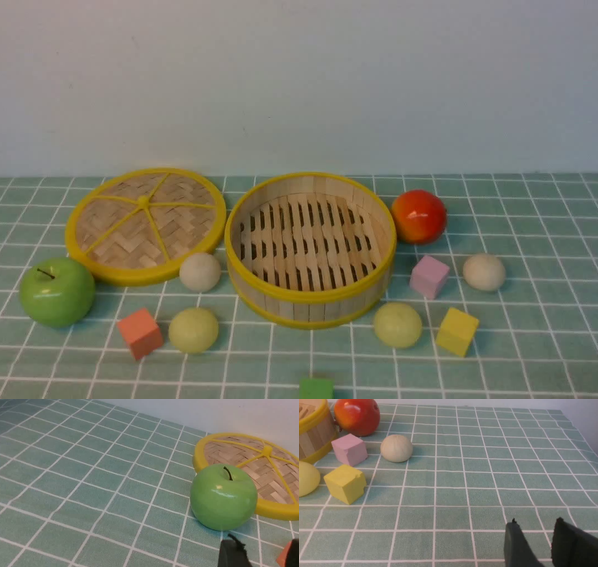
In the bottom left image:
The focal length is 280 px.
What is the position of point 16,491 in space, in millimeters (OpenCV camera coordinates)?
(-153, 10, 327)

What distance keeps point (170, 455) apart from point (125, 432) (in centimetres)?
9.3

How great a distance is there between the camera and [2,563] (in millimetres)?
252

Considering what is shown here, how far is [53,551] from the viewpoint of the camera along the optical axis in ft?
0.895

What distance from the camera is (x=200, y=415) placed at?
0.542 m

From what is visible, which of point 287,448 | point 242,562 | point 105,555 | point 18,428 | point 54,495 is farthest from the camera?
point 287,448

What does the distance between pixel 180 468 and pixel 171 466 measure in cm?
1.5

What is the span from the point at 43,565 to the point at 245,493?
22.1 centimetres

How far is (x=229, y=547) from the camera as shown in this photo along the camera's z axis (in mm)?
104

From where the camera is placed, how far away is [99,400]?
57.2cm

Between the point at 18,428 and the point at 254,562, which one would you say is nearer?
the point at 254,562

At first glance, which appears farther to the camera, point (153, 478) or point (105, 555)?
point (153, 478)

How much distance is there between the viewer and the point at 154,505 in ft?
1.176

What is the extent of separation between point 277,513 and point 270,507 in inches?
0.59

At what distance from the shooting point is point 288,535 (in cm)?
36.9

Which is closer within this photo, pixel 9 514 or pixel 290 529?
pixel 9 514

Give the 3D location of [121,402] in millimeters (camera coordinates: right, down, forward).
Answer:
(-55, -161, 564)

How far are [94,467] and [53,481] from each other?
2.46 inches

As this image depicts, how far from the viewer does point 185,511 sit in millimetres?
363

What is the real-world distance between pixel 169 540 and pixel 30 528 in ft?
0.486

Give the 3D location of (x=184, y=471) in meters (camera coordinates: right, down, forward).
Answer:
(0.055, -0.017, 0.436)

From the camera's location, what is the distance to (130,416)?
21.52 inches

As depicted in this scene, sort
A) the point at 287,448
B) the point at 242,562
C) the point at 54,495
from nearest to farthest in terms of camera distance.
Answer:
the point at 242,562, the point at 54,495, the point at 287,448
